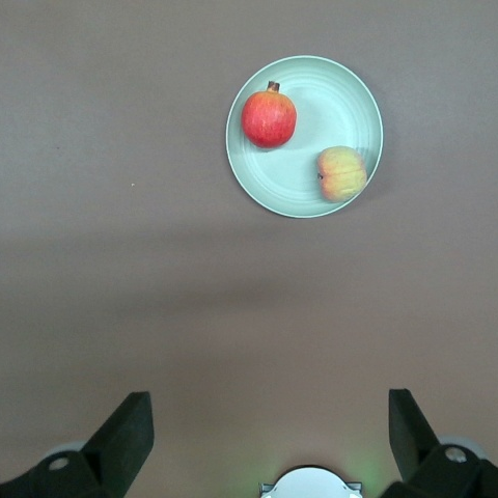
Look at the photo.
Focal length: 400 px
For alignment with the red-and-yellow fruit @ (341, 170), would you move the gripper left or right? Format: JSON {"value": "right"}
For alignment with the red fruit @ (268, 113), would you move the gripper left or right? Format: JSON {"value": "left"}
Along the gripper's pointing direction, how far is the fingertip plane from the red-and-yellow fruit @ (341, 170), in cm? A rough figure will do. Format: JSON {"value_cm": 39}
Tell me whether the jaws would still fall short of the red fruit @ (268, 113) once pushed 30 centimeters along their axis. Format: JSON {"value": true}
